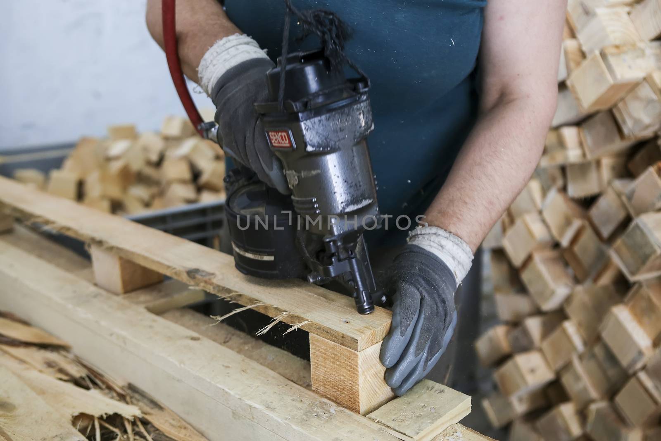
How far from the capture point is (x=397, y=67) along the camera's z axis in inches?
49.3

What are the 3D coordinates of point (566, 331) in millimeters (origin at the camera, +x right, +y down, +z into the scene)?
(815, 382, 2029)

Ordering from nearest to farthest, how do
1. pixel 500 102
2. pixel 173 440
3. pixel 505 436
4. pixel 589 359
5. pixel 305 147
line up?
pixel 305 147 → pixel 173 440 → pixel 500 102 → pixel 589 359 → pixel 505 436

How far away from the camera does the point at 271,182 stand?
3.36ft

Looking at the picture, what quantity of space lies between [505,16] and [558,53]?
0.15 metres

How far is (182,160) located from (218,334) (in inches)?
80.6

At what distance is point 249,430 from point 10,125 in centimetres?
321

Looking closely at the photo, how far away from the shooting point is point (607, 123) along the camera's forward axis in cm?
182

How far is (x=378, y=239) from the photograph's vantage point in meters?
1.58

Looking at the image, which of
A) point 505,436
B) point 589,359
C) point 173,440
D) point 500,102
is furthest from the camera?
point 505,436

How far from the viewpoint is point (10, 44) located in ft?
11.1

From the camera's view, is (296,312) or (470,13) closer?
(296,312)

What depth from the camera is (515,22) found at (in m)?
1.28

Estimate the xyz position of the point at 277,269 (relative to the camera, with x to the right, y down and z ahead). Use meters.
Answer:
(-0.10, 0.09, 1.12)

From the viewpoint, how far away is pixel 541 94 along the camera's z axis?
1310 millimetres

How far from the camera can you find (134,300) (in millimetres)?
1398

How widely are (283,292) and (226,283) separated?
0.42 feet

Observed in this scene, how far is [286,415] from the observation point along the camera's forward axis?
0.92m

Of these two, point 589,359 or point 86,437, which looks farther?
point 589,359

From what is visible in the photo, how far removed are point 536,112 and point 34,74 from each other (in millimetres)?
3149

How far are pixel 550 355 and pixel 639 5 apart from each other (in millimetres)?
1193

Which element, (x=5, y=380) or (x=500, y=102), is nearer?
(x=5, y=380)

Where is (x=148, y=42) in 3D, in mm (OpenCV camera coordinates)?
(-1143, -1113, 3682)
